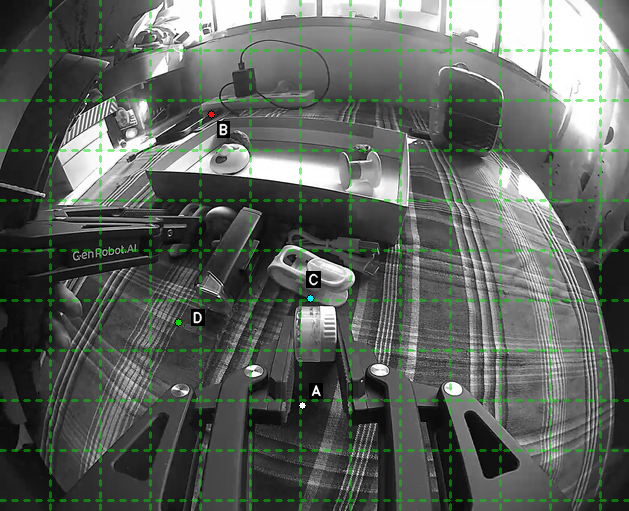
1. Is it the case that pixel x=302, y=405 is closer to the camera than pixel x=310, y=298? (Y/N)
Y
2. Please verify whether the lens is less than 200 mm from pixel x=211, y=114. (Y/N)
N
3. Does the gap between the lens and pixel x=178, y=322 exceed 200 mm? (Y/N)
N
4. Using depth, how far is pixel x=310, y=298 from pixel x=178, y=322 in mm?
I get 84 mm.
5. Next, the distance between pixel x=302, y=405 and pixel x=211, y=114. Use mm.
Just about 516 mm.
